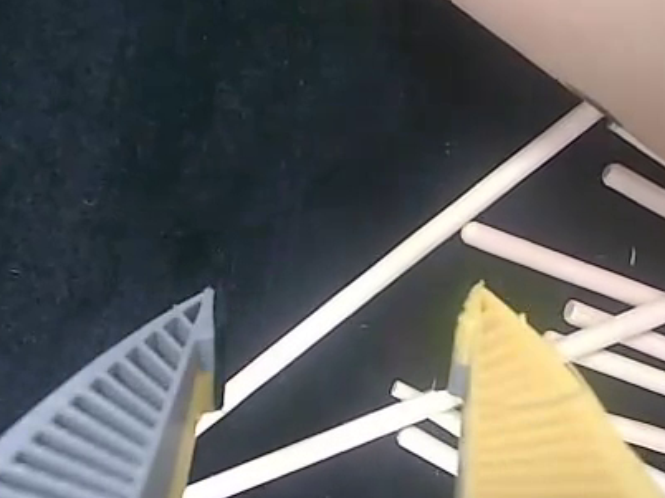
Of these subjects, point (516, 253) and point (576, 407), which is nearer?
point (576, 407)

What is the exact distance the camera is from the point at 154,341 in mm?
118

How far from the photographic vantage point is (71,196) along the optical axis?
172mm

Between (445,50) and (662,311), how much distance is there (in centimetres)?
7.7

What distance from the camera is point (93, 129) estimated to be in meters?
0.169

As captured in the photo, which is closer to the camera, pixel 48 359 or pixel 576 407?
pixel 576 407

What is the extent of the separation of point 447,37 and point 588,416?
3.84 inches

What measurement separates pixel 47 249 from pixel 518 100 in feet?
0.375

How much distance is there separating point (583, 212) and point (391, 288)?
1.89 inches

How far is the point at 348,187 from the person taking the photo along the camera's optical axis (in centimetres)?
17.4

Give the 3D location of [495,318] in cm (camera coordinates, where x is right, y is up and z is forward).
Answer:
(2.7, -1.1, 12.8)

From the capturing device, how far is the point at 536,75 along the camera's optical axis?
0.172m

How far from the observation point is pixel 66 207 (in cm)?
17.2

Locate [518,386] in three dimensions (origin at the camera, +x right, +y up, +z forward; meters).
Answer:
(0.026, -0.019, 0.109)

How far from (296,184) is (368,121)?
0.022 metres

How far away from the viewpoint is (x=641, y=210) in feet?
0.588

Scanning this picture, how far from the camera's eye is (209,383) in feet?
0.403

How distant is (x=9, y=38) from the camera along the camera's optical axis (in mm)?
165

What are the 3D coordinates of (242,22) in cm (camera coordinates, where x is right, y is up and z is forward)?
(-2.0, 5.1, 16.7)

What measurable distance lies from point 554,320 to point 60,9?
0.135 metres
